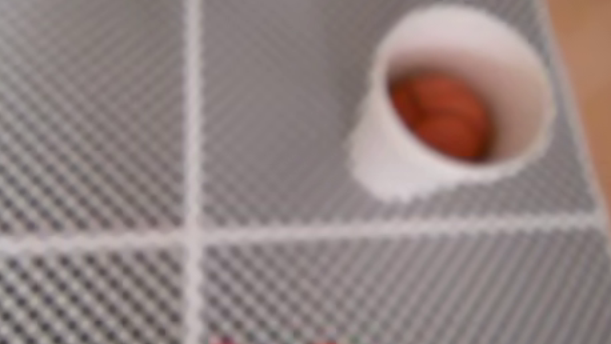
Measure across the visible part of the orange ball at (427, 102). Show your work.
Actual span ≈ 6.3 cm
Endpoints: (393, 82), (492, 139)
Apparent span = √((492 − 393)² + (139 − 82)²) = 114 px
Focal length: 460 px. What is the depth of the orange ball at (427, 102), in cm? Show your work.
Depth = focal length × actual span / apparent span = 460 × 6.3 / 114 = 25.4 cm
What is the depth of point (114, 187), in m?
0.265
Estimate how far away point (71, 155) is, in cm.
26.6
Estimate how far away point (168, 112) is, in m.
0.284
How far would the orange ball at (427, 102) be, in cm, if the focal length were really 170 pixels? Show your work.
Depth = focal length × actual span / apparent span = 170 × 6.3 / 114 = 9.4 cm
